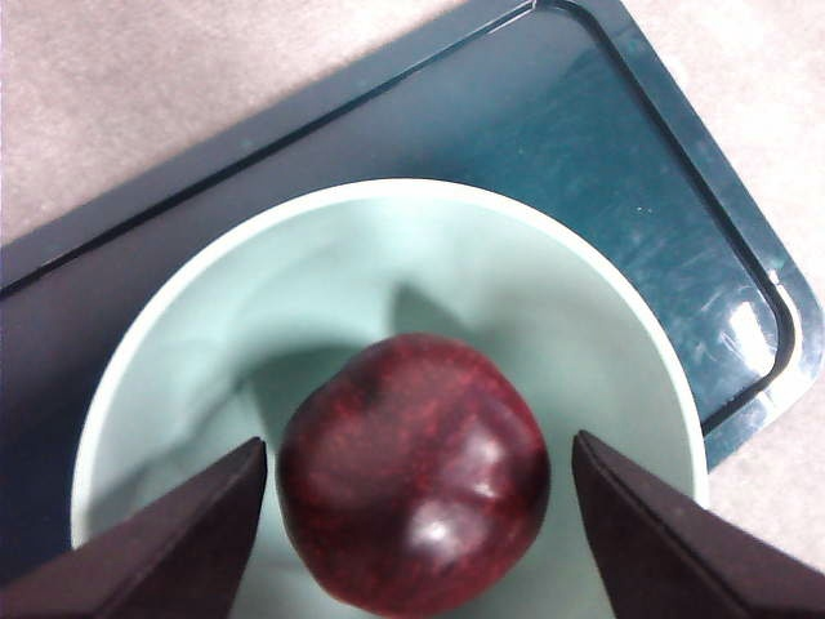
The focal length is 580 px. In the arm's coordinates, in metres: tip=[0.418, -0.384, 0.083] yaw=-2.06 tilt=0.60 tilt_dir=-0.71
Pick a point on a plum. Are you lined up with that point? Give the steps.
Plum: pixel (413, 472)
Spot straight below the gripper: (426, 450)
Error right in the image ≈ -0.005 m
Error up in the image ≈ -0.003 m
Image right, in the arm's axes = (cos(yaw), sin(yaw)) = (cos(-2.06), sin(-2.06)) = (-0.470, -0.883)
Image up, in the arm's axes = (-sin(yaw), cos(yaw)) = (0.883, -0.470)
Move = error right × image right + error up × image up = -0.005 × (-0.470, -0.883) + (-0.003) × (0.883, -0.470) = (0.000, 0.006) m
Goal = tip + move = (0.418, -0.384) + (0.000, 0.006) = (0.418, -0.378) m
Length of the move = √(0.000² + 0.006²) = 0.006 m
Lined up (within 0.02 m)? 0.006 < 0.02, so yes
